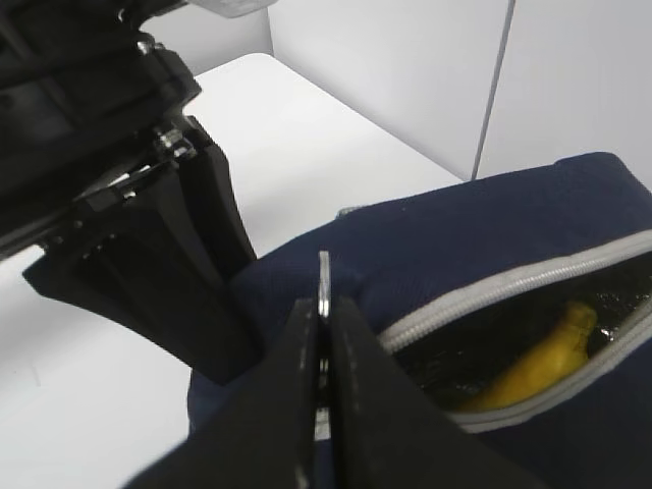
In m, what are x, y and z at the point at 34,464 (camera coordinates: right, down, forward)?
(-0.216, 0.175, 0.370)

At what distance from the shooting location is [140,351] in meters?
0.429

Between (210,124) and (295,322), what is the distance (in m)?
0.606

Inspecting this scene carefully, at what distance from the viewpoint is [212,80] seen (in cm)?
75.2

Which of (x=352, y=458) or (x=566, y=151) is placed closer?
(x=352, y=458)

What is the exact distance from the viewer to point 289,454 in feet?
0.202

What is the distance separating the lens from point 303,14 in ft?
2.186

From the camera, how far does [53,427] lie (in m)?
0.389

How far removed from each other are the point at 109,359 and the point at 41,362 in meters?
0.060

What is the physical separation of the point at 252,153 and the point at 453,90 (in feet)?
0.833

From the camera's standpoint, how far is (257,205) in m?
0.550

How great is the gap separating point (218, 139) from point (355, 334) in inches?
22.93

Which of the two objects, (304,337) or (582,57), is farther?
(582,57)

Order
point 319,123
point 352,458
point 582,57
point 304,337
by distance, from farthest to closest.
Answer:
point 319,123
point 582,57
point 304,337
point 352,458

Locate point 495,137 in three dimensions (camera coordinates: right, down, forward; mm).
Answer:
(159, -85, 478)

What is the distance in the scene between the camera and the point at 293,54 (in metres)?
0.735

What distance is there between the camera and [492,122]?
0.473 metres
